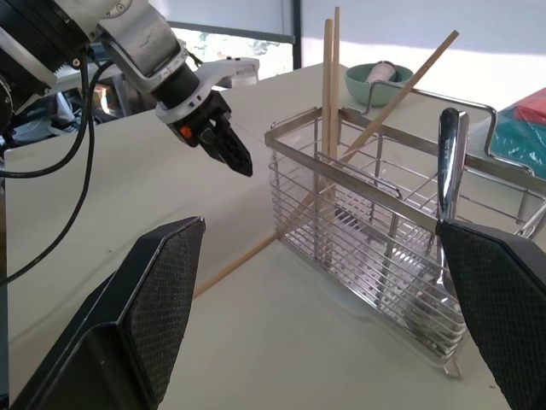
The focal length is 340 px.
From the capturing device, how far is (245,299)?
1.084ft

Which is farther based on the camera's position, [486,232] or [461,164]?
[461,164]

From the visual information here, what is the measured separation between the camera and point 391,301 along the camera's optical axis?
11.38 inches

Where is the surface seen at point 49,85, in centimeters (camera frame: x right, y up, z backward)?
(-16.8, 9.1, -25.6)

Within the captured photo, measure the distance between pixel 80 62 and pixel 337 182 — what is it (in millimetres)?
222

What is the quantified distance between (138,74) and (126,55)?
0.02 m

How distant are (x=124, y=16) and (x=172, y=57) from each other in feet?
0.16

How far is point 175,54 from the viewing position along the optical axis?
0.30 metres

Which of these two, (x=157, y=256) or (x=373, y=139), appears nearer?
(x=157, y=256)

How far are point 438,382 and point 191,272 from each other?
0.25 meters

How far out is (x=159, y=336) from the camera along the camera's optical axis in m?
0.07

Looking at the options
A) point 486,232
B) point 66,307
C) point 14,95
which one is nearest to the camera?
point 486,232

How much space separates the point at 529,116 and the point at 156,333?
55.1cm

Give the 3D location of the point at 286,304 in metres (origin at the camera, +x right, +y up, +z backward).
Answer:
(0.017, -0.095, -0.321)

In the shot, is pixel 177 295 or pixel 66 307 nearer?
pixel 177 295

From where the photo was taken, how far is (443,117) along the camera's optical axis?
25.0 centimetres

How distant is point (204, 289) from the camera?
34.2 centimetres

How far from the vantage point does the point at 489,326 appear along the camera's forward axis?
7.6 centimetres

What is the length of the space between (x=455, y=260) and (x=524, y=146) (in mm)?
475

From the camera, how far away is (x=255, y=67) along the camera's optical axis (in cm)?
35.0

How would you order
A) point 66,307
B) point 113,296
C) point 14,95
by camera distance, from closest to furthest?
point 113,296
point 14,95
point 66,307

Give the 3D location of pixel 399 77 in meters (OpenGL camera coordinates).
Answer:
(0.279, 0.272, -0.717)

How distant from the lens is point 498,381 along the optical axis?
0.07 metres
